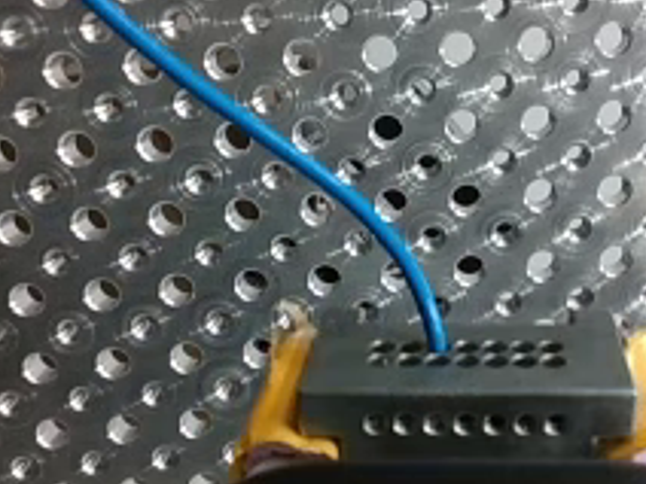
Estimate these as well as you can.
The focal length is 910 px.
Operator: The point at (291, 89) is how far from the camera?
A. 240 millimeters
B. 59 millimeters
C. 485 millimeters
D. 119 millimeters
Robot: A.
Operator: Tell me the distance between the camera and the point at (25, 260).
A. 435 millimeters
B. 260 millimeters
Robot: B.
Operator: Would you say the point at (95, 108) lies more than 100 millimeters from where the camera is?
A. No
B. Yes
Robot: B.
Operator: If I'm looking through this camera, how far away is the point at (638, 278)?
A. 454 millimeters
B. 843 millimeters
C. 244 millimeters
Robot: C.
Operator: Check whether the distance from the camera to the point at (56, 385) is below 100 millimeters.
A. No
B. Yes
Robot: A.
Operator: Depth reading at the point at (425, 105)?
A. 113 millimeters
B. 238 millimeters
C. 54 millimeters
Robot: B.
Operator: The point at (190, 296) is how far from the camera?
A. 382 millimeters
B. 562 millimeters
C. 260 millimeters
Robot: C.
